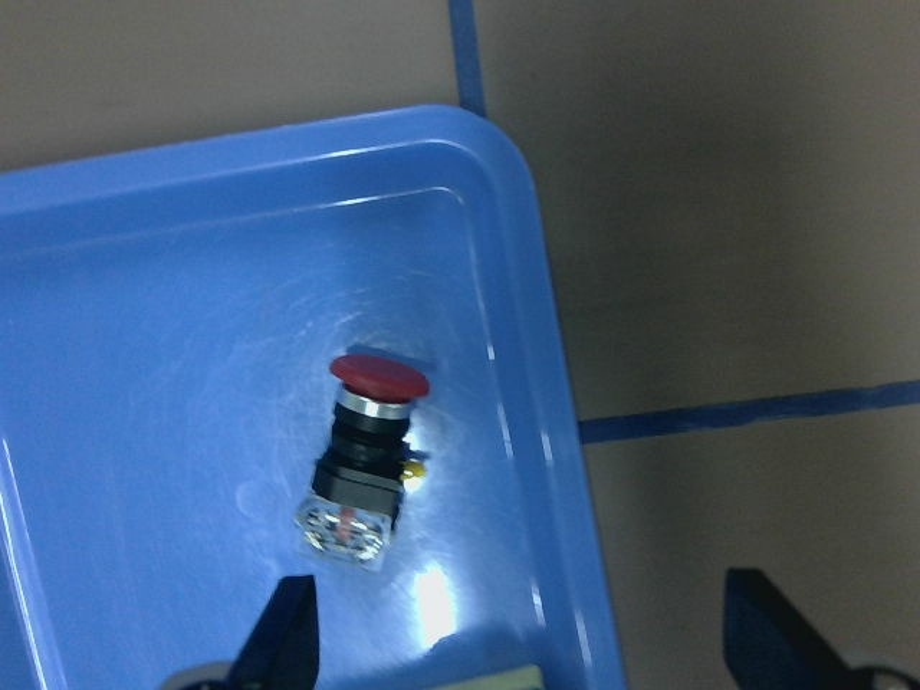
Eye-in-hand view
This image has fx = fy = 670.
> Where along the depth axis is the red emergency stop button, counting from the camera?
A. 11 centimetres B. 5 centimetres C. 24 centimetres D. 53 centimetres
C.
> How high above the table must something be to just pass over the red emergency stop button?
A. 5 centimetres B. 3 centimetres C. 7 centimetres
B.
